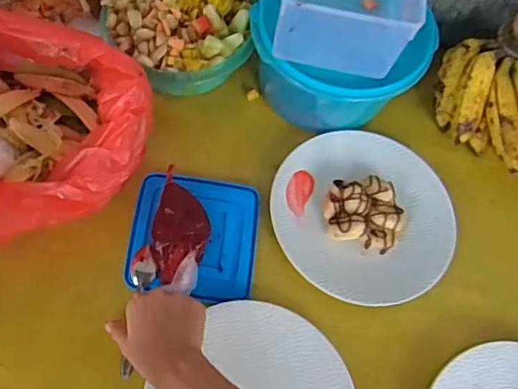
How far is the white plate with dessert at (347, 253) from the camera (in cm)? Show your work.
Endpoints: (270, 218), (456, 218)
Physical size ≈ 21.2 cm
Size in pixels = 456 - 270 = 186 px
Focal length ≈ 550 px
Distance from the camera = focal length · physical size / size in pixels = 550 · 21.2 / 186 = 62.7 cm
